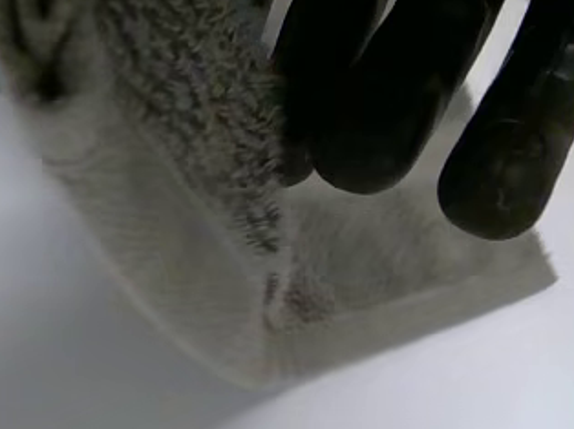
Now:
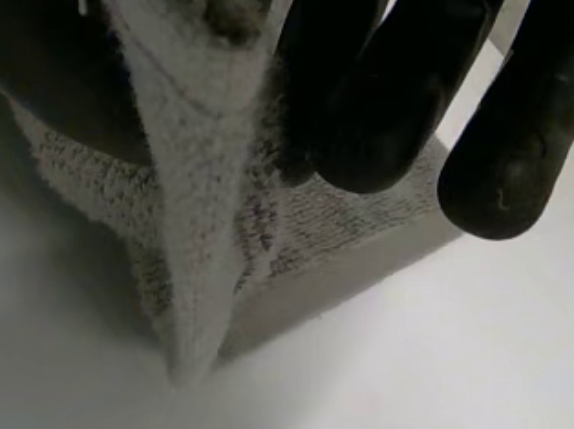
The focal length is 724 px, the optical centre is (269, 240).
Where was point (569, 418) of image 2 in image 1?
out of view
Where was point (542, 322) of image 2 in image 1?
out of view
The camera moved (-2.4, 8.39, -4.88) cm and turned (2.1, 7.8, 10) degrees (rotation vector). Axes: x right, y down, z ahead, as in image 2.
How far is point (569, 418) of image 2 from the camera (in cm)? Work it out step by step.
Same point in image 1: out of view, so can't triangulate
Depth ≈ 31.7 cm
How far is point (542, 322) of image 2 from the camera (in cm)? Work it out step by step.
Same point in image 1: out of view, so can't triangulate
Depth ≈ 36.0 cm
